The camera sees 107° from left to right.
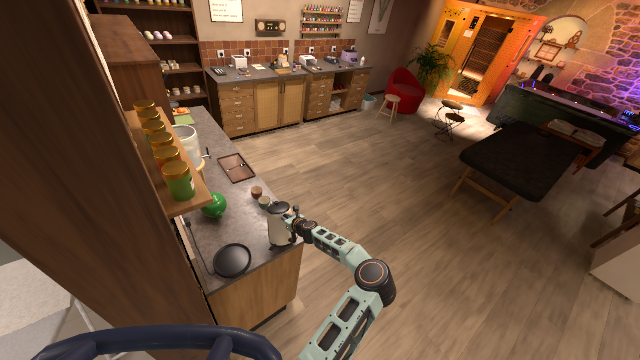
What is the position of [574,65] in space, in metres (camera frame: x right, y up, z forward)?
(5.312, 2.390, 4.976)

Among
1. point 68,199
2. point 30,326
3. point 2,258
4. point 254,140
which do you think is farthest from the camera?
point 254,140

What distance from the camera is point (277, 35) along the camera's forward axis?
3433 mm

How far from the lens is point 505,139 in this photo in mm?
3071

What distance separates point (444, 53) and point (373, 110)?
2317 millimetres

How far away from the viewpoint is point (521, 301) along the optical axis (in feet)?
7.227

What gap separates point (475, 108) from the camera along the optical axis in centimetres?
583.6

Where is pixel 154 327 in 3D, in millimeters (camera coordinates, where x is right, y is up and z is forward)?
(-141, -126, 204)

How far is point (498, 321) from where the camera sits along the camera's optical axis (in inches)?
80.17

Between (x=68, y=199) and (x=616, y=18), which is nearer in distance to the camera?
(x=68, y=199)

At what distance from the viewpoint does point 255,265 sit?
119.7 cm

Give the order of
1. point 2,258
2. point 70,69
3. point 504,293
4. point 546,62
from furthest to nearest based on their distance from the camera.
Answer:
1. point 546,62
2. point 504,293
3. point 2,258
4. point 70,69

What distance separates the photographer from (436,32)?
543.6 centimetres

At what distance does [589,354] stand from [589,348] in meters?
0.058

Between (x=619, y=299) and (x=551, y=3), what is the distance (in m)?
5.798

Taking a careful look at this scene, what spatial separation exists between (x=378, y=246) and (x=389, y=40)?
434.8 centimetres

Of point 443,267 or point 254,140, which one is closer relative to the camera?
point 443,267

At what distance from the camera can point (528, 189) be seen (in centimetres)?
230.8

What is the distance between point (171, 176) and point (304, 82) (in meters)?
3.209

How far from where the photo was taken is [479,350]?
1.849 metres

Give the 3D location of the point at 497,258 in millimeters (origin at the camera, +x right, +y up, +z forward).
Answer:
(1886, -834, 2533)

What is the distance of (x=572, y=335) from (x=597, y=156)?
385.4cm

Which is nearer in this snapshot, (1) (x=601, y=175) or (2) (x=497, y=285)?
(2) (x=497, y=285)
